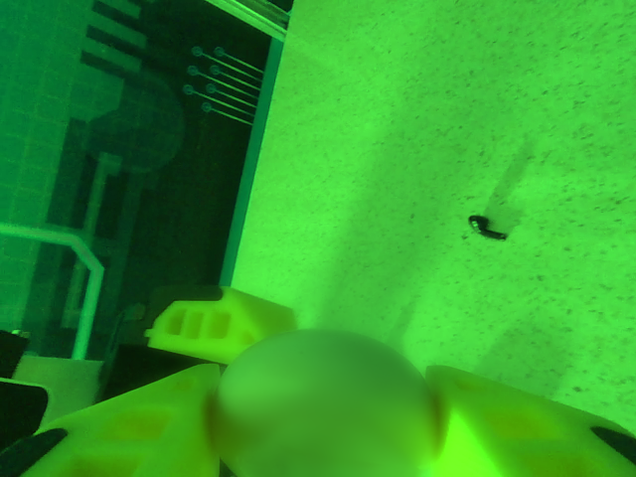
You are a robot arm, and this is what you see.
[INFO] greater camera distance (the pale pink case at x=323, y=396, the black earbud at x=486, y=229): black earbud
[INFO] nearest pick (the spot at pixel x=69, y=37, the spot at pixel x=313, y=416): spot at pixel x=313, y=416
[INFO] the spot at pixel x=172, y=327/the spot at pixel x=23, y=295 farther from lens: spot at pixel x=23, y=295
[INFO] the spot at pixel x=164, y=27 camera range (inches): 27.0
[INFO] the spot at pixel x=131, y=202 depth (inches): 26.7
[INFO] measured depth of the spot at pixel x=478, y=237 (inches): 12.6
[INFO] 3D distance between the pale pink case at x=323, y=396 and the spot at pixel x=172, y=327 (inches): 4.0
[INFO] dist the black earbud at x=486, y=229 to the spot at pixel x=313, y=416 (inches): 11.0
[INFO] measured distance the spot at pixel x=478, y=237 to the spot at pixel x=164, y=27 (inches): 26.2
